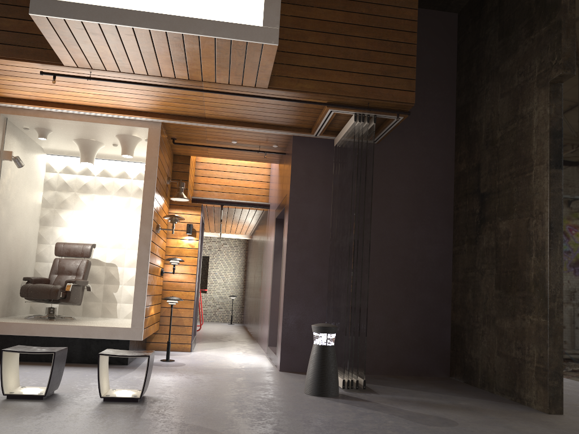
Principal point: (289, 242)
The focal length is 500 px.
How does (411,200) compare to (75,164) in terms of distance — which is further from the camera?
(75,164)

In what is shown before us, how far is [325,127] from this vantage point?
6083 mm

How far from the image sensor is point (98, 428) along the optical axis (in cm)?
337

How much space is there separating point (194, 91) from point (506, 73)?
3541mm

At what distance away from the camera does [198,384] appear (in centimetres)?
512

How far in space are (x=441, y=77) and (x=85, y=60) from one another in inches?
184

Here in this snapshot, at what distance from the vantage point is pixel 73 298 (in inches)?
260

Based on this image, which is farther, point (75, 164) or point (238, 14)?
point (75, 164)

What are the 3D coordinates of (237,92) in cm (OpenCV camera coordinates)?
(-55, -158, 532)

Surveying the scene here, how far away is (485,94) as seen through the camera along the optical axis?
243 inches

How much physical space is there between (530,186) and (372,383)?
275 centimetres

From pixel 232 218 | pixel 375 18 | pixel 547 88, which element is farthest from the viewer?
pixel 232 218

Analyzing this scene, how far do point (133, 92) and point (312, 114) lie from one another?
2.01 meters

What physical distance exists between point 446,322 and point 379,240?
141 cm

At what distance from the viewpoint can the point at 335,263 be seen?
593cm

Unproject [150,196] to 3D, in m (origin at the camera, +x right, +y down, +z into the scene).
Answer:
(-1.70, -0.55, 6.13)

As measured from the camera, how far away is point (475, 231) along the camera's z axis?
20.3ft

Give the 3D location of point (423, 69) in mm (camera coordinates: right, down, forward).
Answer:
(1860, -2397, 6966)

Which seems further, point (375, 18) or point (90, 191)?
point (90, 191)

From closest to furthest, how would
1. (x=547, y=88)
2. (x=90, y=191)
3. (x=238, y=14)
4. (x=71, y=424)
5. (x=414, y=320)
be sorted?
(x=71, y=424)
(x=547, y=88)
(x=238, y=14)
(x=414, y=320)
(x=90, y=191)

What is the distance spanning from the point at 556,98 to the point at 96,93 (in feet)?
15.8

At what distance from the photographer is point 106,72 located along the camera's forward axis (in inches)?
196

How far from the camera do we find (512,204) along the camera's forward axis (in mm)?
5440
